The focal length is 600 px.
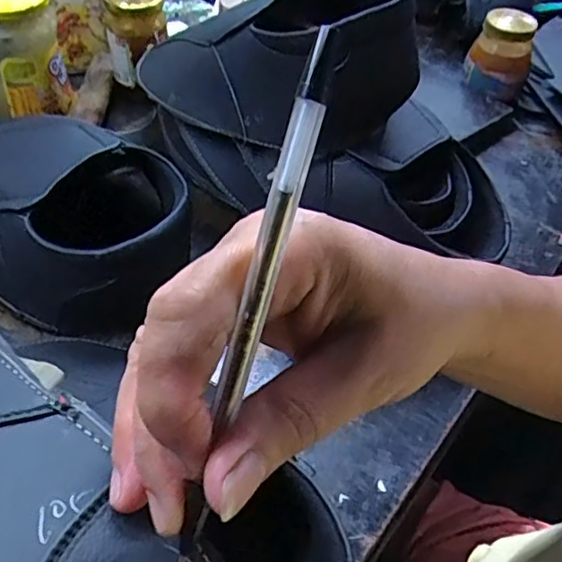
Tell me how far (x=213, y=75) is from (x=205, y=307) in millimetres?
349

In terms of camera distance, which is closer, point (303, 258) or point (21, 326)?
point (303, 258)

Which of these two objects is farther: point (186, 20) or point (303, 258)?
point (186, 20)

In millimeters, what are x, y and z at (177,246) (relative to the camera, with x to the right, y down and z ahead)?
(-73, -25, 428)

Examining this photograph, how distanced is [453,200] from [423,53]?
16.14 inches

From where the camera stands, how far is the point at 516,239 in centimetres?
55.3

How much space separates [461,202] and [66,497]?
0.366 m

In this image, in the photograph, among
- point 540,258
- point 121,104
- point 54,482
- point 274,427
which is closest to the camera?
point 274,427

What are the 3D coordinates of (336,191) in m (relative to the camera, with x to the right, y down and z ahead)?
(0.040, -0.065, 0.437)

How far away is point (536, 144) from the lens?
0.655 meters

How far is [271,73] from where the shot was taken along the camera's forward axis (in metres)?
0.410

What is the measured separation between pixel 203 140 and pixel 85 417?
32.7 centimetres

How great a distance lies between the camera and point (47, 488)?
0.590 feet

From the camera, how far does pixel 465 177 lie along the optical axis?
1.527 ft

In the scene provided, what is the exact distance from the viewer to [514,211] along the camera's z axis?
581mm

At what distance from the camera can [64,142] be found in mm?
484

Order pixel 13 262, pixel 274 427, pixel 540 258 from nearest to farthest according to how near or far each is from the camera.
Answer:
pixel 274 427
pixel 13 262
pixel 540 258

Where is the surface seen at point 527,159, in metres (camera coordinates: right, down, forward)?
(0.262, -0.128, 0.635)

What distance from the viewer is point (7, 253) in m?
0.443

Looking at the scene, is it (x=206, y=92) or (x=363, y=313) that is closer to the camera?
(x=363, y=313)

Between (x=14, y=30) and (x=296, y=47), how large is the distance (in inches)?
11.55

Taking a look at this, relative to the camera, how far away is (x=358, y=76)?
0.401m

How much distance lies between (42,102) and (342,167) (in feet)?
1.067
